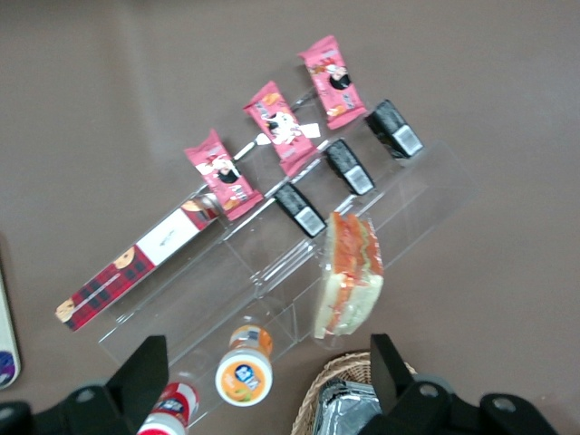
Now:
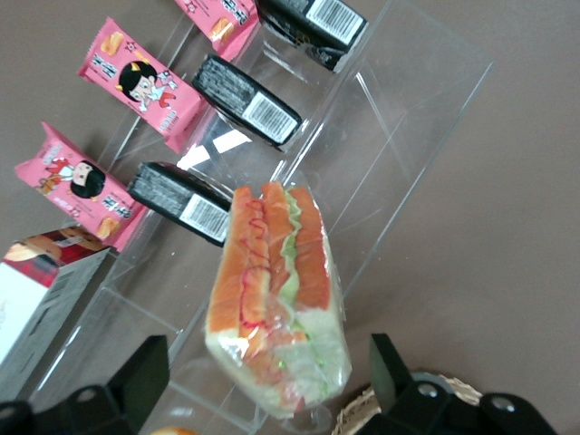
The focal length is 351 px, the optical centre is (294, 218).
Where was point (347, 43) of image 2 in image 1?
[410, 154]
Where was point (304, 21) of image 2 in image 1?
[391, 136]
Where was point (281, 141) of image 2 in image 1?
[360, 193]
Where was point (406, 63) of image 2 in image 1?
[436, 157]
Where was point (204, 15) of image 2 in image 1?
[329, 99]
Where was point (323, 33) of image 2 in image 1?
[398, 145]
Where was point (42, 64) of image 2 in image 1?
[210, 86]
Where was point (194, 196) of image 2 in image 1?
[306, 207]
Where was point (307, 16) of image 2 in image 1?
[393, 135]
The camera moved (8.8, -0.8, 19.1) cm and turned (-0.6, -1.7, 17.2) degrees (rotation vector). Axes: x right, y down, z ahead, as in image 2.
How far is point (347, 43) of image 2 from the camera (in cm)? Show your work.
In image 1: (410, 154)
Lens distortion: small
Corrected for the turn = (410, 154) rotated by (0.6, 1.7, -17.2) degrees = (397, 116)
Parallax in y = 116 − 43 = 73 px
Pixels from centre = 116 − 218 = -102 px
Depth = (focal length × move down − pixels from centre × move ahead) / parallax = (351 × (-0.8) − (-102) × 19.1) / 73 = (-280.8 − (-1948.2)) / 73 = 1667.4 / 73 = 22.8 cm
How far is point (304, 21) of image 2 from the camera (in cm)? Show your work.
In image 1: (391, 136)
Lens distortion: small
Corrected for the turn = (391, 136) rotated by (0.6, 1.7, -17.2) degrees = (373, 105)
Parallax in y = 105 − 21 = 84 px
Pixels from centre = 105 − 218 = -113 px
Depth = (focal length × move down − pixels from centre × move ahead) / parallax = (351 × (-0.8) − (-113) × 19.1) / 84 = (-280.8 − (-2158.3)) / 84 = 1877.5 / 84 = 22.4 cm
